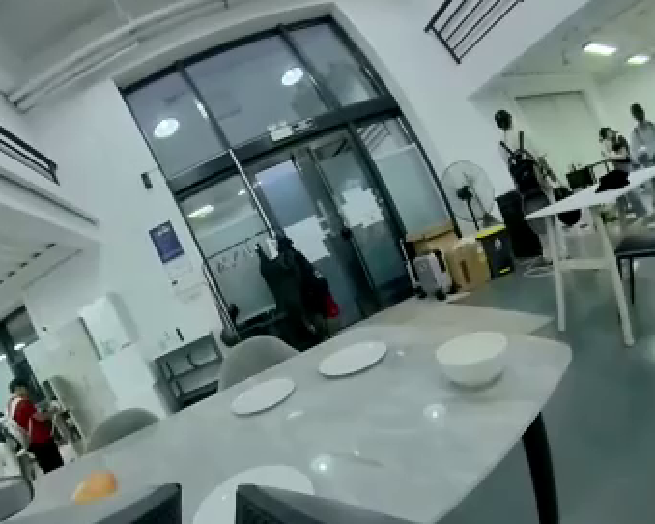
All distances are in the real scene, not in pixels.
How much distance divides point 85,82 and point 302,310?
435.4 centimetres

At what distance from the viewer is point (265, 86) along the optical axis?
417.6cm

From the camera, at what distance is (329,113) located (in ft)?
13.985

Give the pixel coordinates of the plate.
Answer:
(277,482)

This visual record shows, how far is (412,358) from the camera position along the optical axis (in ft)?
1.841

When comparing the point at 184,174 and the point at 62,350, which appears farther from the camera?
the point at 184,174

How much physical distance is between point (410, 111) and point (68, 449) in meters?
6.576

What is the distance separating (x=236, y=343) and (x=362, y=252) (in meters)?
2.064

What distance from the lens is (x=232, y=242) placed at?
11.787ft

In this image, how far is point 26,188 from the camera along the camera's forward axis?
5.306 feet

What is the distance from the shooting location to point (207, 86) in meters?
3.917

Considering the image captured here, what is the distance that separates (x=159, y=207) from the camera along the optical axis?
312.3 centimetres

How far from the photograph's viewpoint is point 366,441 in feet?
1.149

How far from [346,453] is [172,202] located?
3528mm

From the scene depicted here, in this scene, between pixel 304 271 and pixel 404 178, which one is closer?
pixel 304 271

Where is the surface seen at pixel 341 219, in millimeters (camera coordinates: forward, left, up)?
(4116, -185, 558)

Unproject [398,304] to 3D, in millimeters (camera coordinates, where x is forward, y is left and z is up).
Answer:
(4083, -960, -535)
